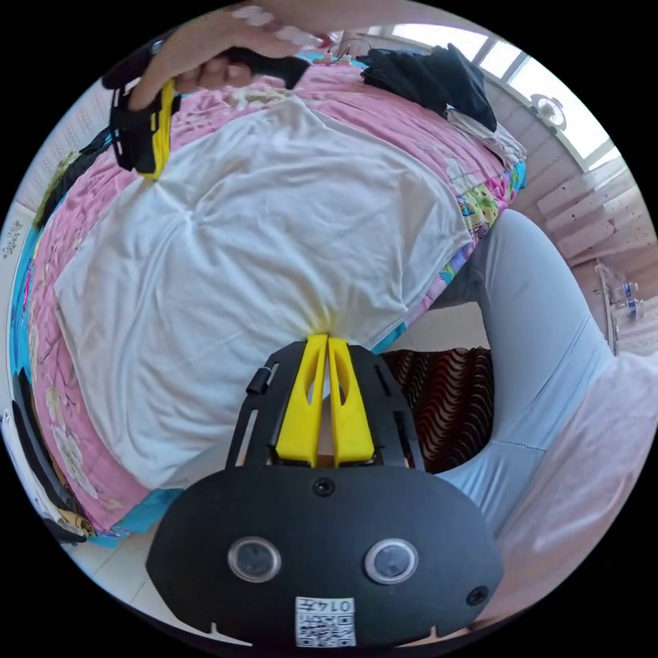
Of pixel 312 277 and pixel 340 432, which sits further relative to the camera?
pixel 312 277

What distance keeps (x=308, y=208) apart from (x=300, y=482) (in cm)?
18.8

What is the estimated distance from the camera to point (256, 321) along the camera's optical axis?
0.470 feet

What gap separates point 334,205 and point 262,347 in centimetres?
14.3

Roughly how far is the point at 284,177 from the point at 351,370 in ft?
0.615

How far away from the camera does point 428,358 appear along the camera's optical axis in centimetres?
32.6

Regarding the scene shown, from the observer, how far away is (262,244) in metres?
0.142

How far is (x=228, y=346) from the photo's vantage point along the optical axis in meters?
0.138

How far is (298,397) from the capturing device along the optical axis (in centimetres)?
7.9

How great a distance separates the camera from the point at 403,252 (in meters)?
0.185

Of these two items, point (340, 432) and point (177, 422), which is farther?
point (177, 422)

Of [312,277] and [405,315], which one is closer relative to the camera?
[312,277]

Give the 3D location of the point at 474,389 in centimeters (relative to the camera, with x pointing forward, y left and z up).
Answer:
(23.5, -21.3, -8.1)

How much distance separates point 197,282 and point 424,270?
239mm

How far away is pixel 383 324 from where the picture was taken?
196 mm

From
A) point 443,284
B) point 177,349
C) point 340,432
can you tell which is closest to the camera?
point 340,432

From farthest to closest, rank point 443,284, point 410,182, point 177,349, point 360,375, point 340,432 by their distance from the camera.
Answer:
point 443,284
point 410,182
point 177,349
point 360,375
point 340,432

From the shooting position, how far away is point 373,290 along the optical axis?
0.589ft

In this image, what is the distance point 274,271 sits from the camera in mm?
145

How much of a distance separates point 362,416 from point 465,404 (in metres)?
0.252

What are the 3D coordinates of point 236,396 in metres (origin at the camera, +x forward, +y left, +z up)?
(0.146, 0.079, -0.051)

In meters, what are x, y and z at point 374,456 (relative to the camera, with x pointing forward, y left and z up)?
(0.061, -0.016, -0.044)
